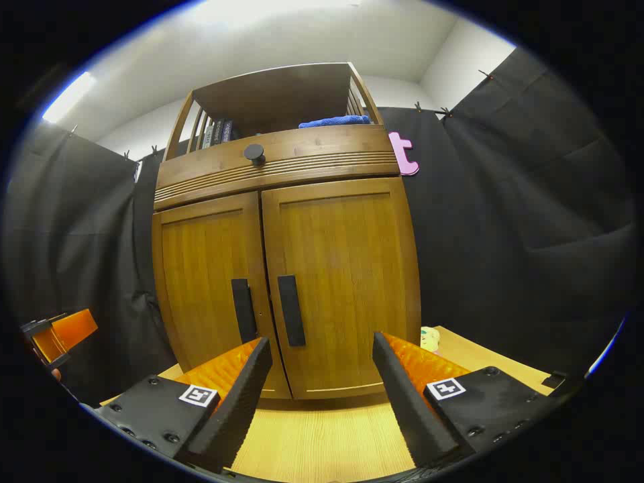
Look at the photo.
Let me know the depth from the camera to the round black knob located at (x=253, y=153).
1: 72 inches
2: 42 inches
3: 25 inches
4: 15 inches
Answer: 4
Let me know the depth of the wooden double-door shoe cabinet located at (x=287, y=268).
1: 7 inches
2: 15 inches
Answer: 2
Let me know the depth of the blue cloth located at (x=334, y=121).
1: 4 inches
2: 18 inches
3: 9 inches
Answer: 2
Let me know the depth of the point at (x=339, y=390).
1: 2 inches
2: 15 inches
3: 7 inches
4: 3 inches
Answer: 2
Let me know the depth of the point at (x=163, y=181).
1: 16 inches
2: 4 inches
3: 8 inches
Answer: 1
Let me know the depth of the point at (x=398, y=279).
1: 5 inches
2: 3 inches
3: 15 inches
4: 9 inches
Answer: 3
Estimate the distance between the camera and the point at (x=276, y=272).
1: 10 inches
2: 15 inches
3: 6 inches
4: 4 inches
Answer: 2
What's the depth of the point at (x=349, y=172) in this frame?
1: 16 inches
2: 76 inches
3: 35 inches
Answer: 1
